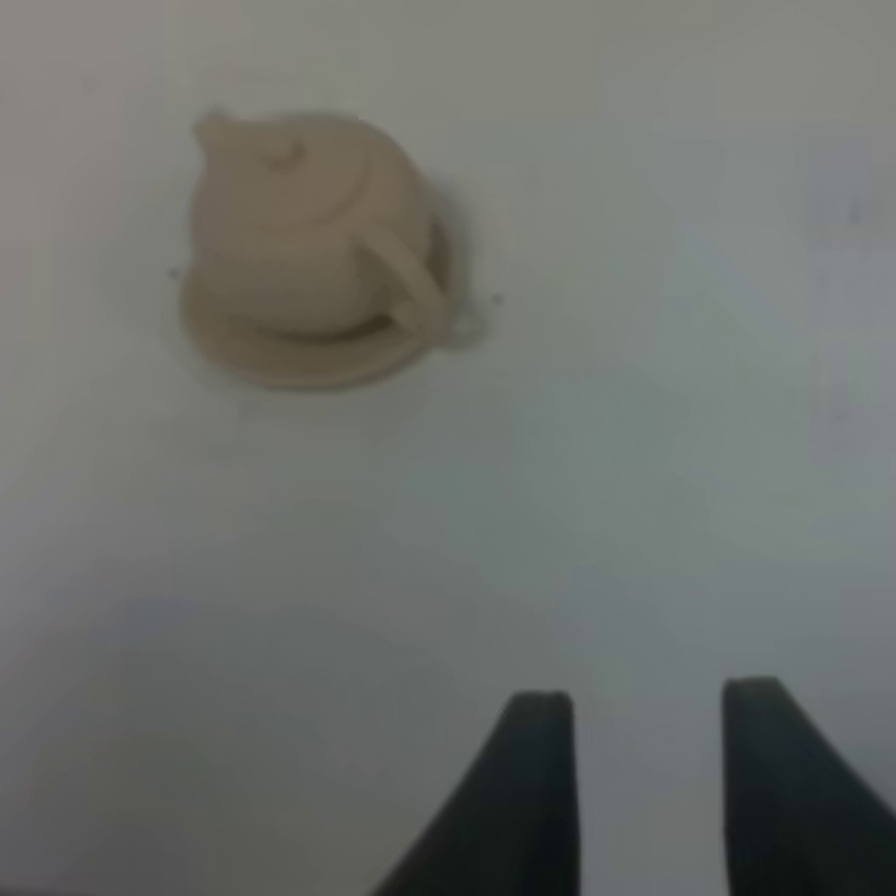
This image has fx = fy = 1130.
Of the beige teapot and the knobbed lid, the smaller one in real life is the knobbed lid.
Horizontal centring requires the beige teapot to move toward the right.
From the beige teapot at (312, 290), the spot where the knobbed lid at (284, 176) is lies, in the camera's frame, 1 cm to the left, 4 cm up and 1 cm back.
